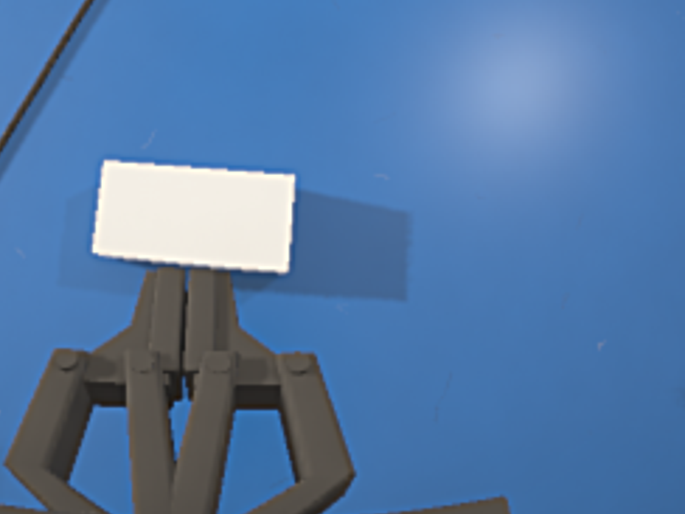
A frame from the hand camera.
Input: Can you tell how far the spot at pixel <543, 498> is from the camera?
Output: 25 cm.
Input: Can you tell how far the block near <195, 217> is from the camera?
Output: 21 cm.
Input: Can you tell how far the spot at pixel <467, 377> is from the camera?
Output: 24 cm.
